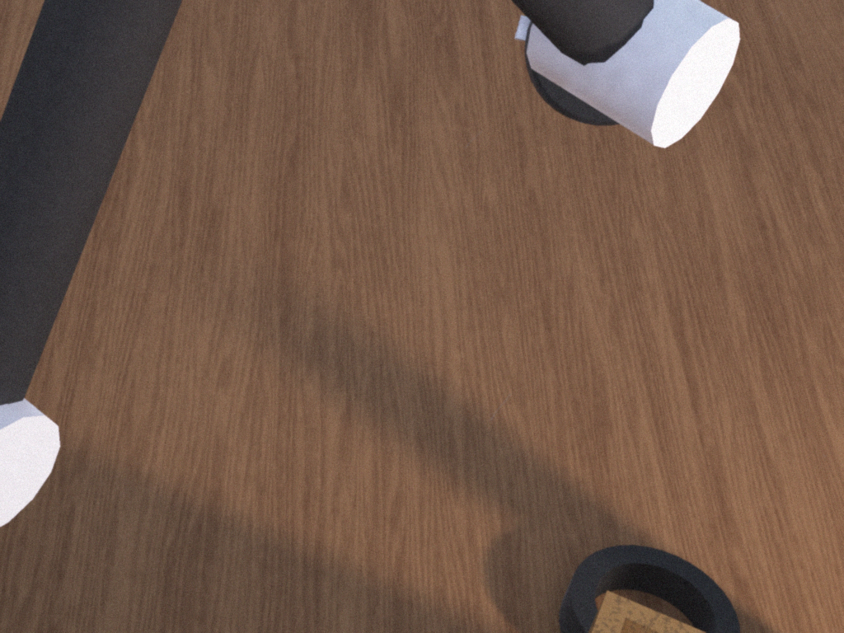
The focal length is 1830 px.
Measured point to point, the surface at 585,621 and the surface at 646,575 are 7cm apart.
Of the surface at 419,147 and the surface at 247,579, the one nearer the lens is the surface at 247,579.
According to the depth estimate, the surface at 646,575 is 113cm from the camera.
